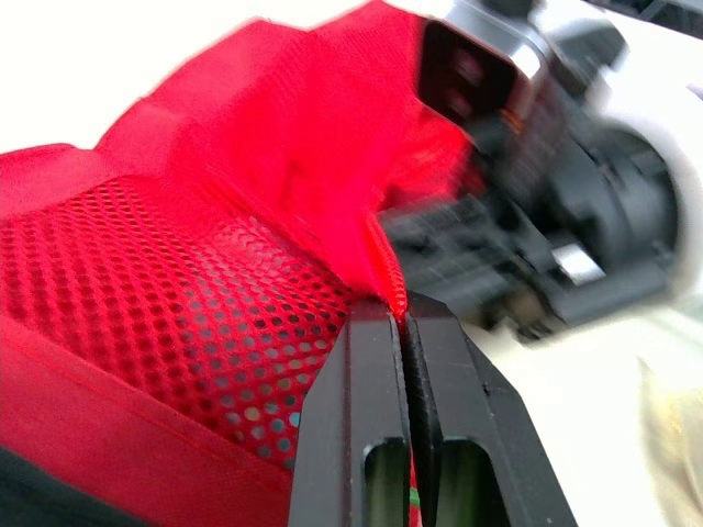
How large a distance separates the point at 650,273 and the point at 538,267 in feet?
0.096

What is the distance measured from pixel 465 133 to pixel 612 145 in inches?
1.53

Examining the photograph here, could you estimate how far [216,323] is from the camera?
4.13 inches

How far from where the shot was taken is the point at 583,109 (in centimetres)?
10.5

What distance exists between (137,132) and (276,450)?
5.88 inches

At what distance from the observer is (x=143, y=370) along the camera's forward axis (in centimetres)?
9.3

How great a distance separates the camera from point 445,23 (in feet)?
0.379

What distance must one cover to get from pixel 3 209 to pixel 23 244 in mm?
26

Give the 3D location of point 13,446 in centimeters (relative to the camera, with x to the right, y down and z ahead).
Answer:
(-6.9, 3.6, 8.6)

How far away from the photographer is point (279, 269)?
0.411 ft

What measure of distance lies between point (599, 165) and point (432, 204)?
45mm

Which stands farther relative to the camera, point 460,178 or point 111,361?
point 460,178

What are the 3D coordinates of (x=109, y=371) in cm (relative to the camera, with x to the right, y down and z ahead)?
(-5.2, 2.3, 9.1)

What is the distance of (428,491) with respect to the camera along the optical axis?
62 mm

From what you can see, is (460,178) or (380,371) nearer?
(380,371)

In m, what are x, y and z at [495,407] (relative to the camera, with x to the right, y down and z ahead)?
(0.020, 0.020, 0.062)

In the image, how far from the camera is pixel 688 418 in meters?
0.150

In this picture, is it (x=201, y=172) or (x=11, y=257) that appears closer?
(x=11, y=257)

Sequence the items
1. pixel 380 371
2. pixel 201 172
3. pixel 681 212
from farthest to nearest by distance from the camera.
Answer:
1. pixel 201 172
2. pixel 681 212
3. pixel 380 371

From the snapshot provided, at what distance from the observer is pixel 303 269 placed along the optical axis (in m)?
0.126

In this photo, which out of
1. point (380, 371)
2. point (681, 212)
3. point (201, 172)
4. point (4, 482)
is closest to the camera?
point (380, 371)

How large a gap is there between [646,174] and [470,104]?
49mm

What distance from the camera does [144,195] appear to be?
146 mm
